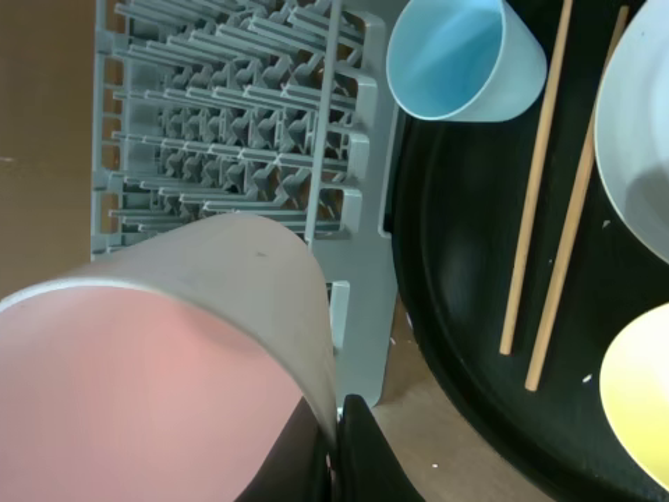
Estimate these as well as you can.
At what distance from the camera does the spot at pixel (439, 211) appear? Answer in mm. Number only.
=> 356
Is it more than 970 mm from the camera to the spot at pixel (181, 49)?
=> No
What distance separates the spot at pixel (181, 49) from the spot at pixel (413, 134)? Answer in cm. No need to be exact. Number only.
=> 34
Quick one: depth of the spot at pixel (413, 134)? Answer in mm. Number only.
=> 346
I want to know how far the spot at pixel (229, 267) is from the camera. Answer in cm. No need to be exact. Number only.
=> 10
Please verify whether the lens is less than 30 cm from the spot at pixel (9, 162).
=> No
